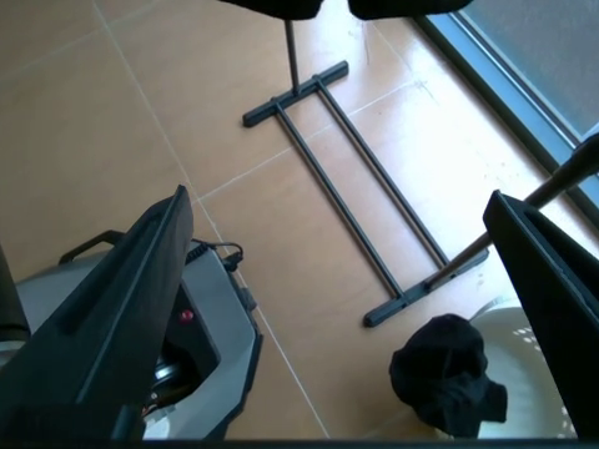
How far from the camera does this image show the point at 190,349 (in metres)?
0.891

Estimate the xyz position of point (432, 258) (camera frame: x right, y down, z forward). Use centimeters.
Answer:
(38.1, 9.9, 114.2)

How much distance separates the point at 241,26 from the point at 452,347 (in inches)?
49.23

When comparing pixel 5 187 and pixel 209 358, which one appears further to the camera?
pixel 5 187

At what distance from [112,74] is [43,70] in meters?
0.269

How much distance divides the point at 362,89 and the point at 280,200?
1.520 feet

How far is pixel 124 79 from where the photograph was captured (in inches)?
55.27

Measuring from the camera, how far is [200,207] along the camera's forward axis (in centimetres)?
124.8

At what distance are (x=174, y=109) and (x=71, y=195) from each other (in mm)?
428

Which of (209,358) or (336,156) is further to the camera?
(336,156)

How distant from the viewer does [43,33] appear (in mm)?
1501

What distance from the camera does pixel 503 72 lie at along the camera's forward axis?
1259 millimetres

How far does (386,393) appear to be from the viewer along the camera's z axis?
1.052m

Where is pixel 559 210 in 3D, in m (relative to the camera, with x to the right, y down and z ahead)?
(0.790, -0.043, 1.194)

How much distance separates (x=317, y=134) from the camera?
129.0cm

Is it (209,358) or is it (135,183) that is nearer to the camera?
(209,358)

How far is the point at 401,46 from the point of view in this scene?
53.09 inches

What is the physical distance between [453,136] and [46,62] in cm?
143.6

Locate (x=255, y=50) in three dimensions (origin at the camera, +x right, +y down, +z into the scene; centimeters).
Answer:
(-15.2, -60.2, 139.7)

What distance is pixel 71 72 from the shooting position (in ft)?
4.703

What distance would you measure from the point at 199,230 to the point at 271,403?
0.537 metres
